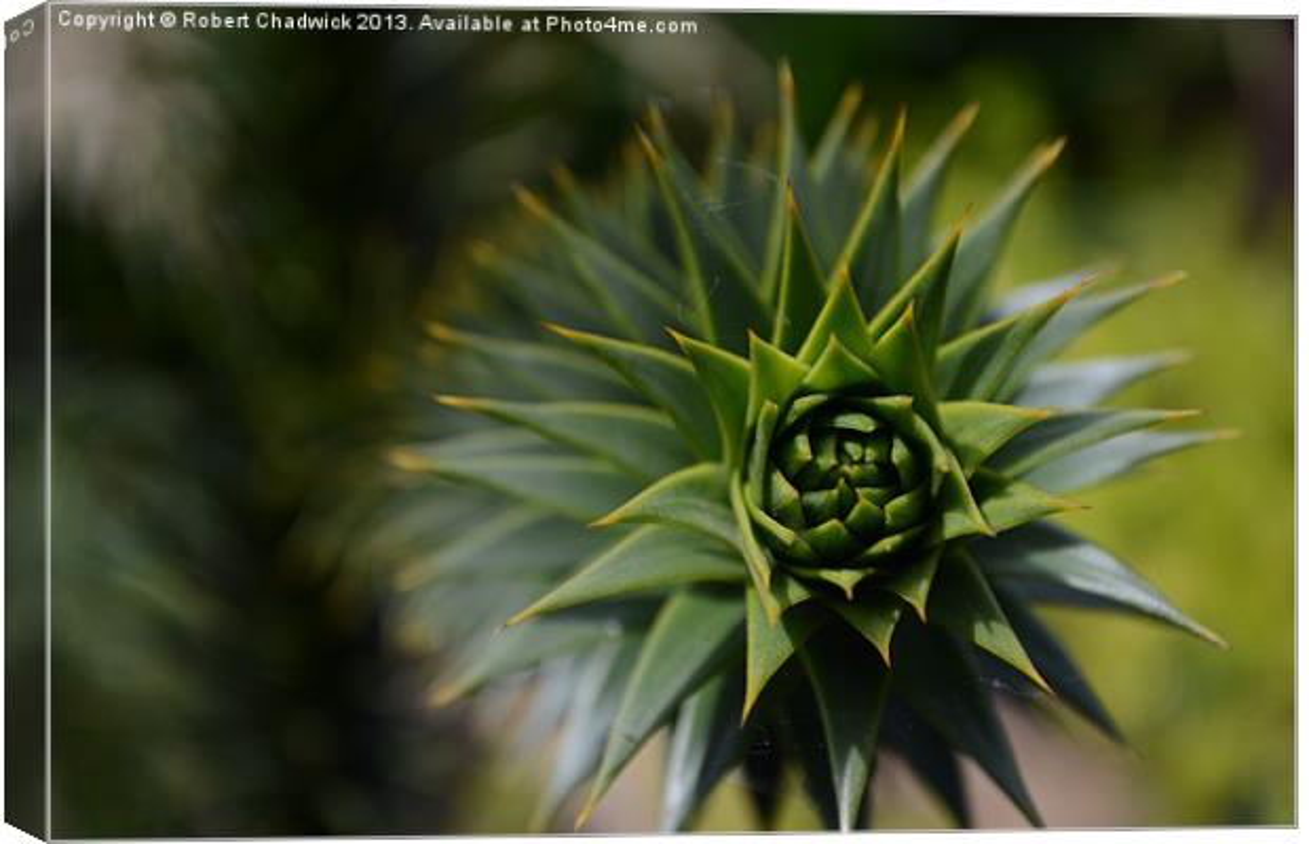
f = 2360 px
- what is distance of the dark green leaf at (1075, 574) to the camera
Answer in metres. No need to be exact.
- 0.35 m
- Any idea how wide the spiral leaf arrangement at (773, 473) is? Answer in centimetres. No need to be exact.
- 12 cm
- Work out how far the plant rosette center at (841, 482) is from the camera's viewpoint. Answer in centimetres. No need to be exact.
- 34 cm
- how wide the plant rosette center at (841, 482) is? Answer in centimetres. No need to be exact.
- 3 cm
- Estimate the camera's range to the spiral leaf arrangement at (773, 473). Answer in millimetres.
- 340 mm
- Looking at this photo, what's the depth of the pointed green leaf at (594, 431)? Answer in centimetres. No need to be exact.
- 36 cm
